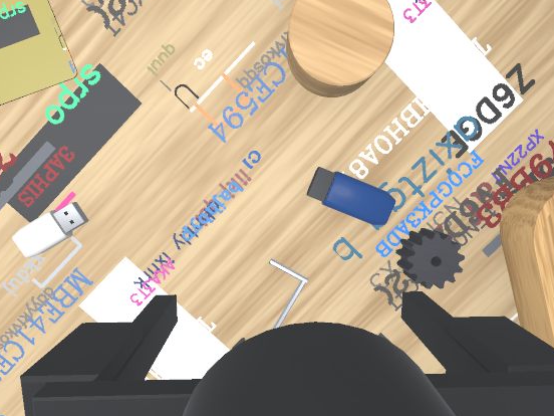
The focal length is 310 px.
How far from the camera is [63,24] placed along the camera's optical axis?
15.9 centimetres

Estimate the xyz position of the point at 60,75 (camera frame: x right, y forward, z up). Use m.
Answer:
(-0.112, 0.161, 0.068)

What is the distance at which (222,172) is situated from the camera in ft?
0.553

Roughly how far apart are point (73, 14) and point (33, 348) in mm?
183

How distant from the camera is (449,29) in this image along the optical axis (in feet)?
0.533

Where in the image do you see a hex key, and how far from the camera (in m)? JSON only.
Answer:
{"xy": [294, 294], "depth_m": 0.174}

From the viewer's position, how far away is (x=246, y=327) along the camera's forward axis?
0.178 m

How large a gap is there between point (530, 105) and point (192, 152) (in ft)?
0.607

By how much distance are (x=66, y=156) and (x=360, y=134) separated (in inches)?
6.24

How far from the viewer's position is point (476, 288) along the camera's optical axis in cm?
17.8

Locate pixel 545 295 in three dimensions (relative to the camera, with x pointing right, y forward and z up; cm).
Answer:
(13.5, 15.4, -4.4)

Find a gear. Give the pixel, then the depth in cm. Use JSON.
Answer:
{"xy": [423, 254], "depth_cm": 15.9}

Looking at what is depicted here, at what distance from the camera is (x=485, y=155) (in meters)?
0.170

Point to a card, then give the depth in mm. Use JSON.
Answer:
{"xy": [8, 45], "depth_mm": 159}

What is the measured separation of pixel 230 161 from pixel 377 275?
10.5 cm

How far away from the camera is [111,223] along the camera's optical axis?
0.171 m

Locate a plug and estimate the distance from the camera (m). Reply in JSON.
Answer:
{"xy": [351, 196], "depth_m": 0.159}

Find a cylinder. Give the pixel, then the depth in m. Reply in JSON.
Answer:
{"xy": [338, 34], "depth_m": 0.140}

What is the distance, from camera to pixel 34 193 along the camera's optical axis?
16.8cm
